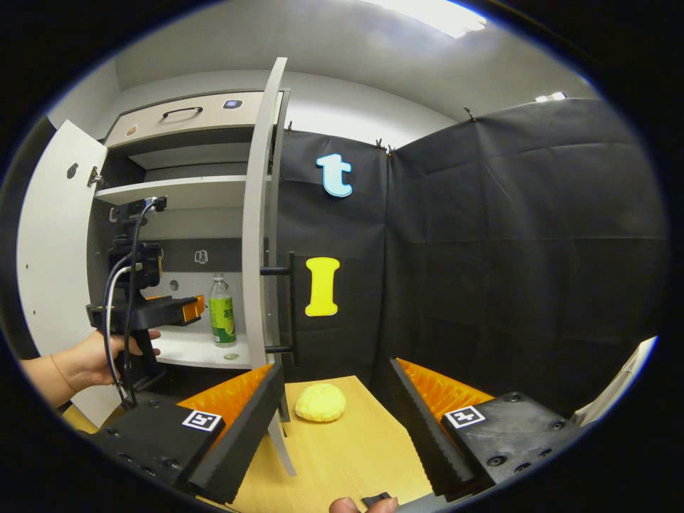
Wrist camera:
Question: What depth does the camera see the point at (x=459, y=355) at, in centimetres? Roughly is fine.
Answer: about 78 cm

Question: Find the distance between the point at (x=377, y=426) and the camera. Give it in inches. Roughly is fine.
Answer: about 21 in

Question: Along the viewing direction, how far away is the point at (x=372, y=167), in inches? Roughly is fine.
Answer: about 50 in

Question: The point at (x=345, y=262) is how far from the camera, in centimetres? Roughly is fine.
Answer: about 115 cm

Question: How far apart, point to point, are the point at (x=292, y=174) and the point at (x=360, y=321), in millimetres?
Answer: about 937 mm

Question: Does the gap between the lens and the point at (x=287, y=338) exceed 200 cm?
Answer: no

